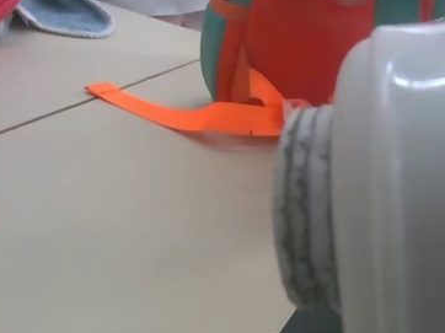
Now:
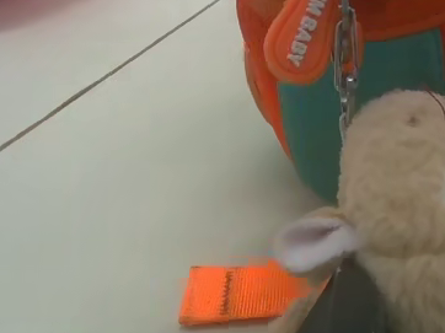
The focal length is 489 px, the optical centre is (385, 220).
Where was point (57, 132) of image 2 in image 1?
out of view
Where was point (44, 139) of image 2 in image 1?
out of view
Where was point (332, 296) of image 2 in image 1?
on the gripper
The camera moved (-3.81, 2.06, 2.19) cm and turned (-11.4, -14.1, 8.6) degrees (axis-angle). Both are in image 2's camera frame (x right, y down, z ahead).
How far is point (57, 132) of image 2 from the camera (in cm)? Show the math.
Match in image 1: out of view, so can't triangulate
Estimated depth: about 25.1 cm
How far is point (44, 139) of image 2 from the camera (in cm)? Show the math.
Match in image 1: out of view, so can't triangulate
Estimated depth: about 24.6 cm
